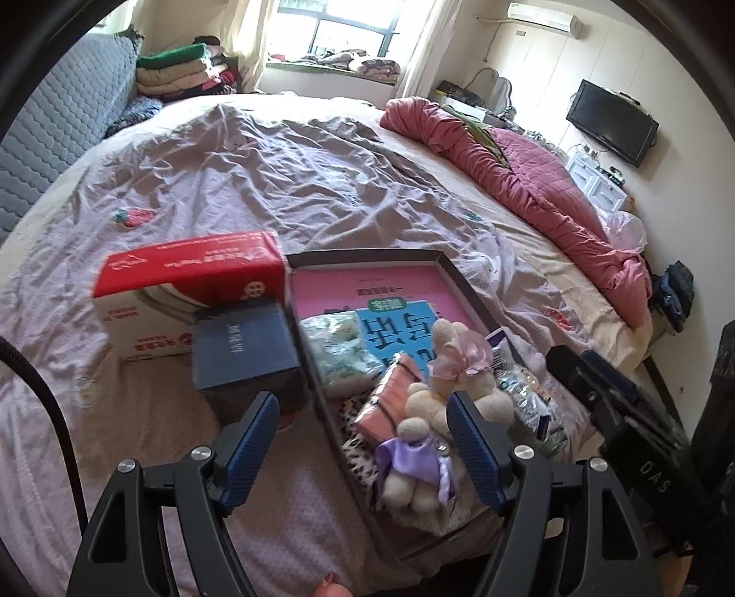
What's the depth of the surface at (153, 475) in this frame? No need to be exact.
6 cm.
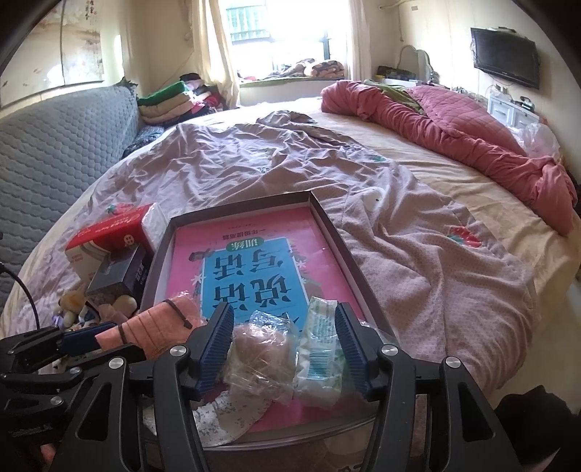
What's the depth of the surface at (323, 87) in this frame? No need to be exact.
239 cm.
